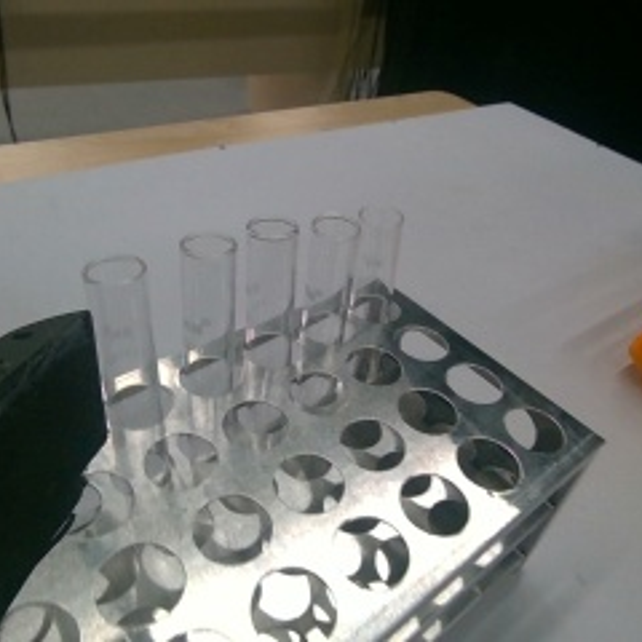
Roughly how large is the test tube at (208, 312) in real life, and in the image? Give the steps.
Real size ≈ 4.7 cm
Opposite edges: (208, 234), (208, 394)
Apparent size = 394 - 234 = 160 px
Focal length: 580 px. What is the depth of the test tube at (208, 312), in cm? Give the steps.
Distance from the camera = focal length · real size / apparent size = 580 · 4.7 / 160 = 17.0 cm
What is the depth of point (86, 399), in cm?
8.2
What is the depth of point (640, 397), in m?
0.31
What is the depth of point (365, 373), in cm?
18.5
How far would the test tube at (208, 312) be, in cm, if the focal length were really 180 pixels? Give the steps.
Distance from the camera = focal length · real size / apparent size = 180 · 4.7 / 160 = 5.3 cm
